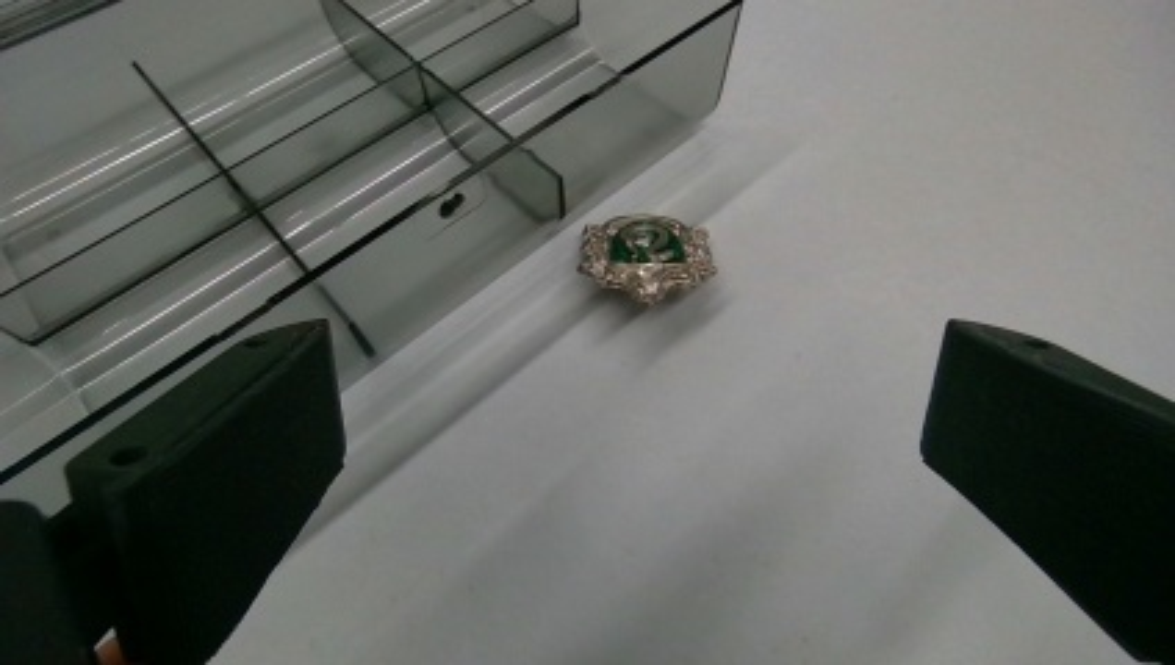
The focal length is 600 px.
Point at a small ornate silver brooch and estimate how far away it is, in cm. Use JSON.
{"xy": [647, 256], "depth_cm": 14.9}
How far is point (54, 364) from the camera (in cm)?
14.6
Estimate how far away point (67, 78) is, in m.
0.196
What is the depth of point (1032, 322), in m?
0.151
